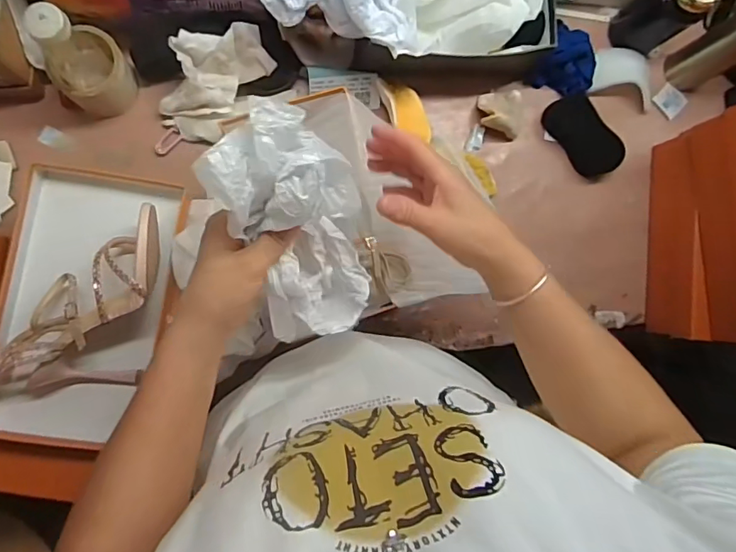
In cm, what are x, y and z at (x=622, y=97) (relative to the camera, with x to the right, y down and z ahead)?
(37.4, -26.6, 74.4)

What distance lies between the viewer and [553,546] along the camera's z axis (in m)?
0.245

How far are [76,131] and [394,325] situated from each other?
509 millimetres

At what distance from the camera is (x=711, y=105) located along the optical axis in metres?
0.801

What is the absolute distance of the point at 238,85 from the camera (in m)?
0.645

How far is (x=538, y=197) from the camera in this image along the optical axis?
29.70 inches

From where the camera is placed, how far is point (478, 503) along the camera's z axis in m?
0.270

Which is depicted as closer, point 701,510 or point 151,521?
point 701,510

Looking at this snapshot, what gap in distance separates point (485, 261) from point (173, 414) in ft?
0.885

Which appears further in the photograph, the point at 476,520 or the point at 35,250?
the point at 35,250

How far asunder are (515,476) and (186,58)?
58.3 cm

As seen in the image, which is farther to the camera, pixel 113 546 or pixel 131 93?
pixel 131 93

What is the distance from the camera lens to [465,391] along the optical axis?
0.367 meters

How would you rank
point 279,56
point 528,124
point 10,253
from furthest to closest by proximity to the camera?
point 528,124, point 279,56, point 10,253

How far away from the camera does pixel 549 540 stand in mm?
247

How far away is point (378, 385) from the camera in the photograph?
16.54 inches

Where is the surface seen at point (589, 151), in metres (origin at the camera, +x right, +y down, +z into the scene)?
(0.330, -0.188, 0.755)

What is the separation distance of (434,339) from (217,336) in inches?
15.33

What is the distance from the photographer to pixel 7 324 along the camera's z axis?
54.0 centimetres

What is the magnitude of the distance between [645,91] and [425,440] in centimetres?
69.8

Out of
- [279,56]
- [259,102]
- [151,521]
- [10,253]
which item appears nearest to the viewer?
[259,102]

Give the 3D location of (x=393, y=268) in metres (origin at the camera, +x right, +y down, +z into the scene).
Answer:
(0.030, -0.010, 0.622)

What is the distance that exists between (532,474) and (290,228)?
226 mm
